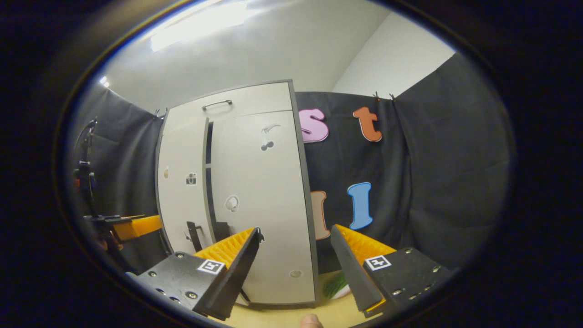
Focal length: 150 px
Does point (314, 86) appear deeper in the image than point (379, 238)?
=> Yes.
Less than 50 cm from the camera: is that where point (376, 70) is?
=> No.
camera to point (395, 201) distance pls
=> Approx. 72.0 cm.
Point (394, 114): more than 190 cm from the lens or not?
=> No.
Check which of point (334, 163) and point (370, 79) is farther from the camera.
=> Point (370, 79).
